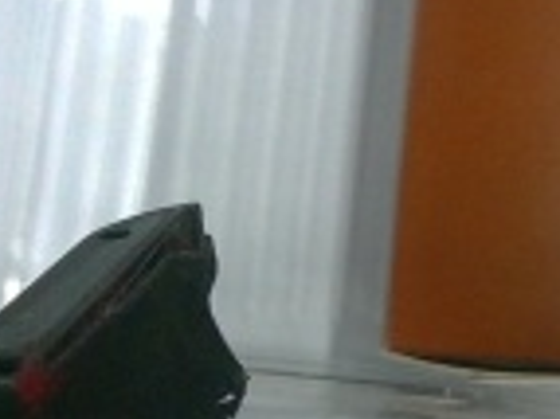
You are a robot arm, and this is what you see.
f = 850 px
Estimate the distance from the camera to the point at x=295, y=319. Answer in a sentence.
It's 8 inches away.
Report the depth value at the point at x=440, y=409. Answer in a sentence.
The point at x=440, y=409 sits about 8 inches away.
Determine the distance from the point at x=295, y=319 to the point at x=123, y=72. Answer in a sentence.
It comes to 3 inches.
